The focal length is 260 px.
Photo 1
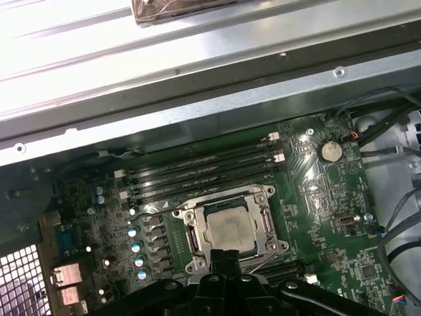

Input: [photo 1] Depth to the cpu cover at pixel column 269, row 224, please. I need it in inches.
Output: roughly 9.7in
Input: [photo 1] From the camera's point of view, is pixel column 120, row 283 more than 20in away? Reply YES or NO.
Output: NO
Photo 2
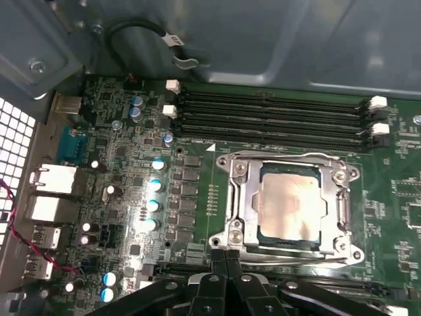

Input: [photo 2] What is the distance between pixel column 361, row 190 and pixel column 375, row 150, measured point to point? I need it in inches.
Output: roughly 1.3in
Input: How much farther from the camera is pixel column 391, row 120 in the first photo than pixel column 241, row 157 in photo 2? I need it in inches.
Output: 3.0in
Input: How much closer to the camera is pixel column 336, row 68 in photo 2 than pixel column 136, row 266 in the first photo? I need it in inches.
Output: 3.0in
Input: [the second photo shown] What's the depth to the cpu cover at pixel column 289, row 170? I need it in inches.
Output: roughly 7.2in
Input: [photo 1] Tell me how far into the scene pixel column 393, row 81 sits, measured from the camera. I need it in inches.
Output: roughly 7.8in
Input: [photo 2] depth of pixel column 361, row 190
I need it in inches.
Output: roughly 7.2in
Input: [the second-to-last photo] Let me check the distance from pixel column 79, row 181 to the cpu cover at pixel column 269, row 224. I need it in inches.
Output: roughly 7.5in
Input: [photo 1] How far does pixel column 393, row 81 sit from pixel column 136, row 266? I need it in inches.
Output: roughly 10.7in
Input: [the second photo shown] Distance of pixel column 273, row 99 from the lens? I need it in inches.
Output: roughly 7.8in
